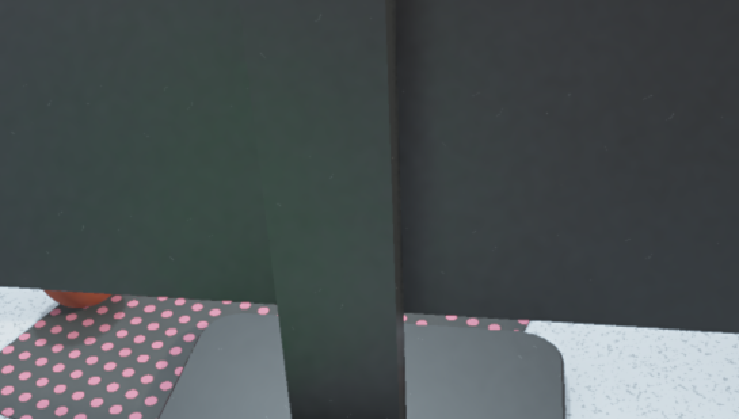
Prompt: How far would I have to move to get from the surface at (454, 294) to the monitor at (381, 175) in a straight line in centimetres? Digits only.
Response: 8.6

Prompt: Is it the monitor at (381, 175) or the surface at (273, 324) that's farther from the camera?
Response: surface at (273, 324)

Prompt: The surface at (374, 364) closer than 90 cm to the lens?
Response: yes

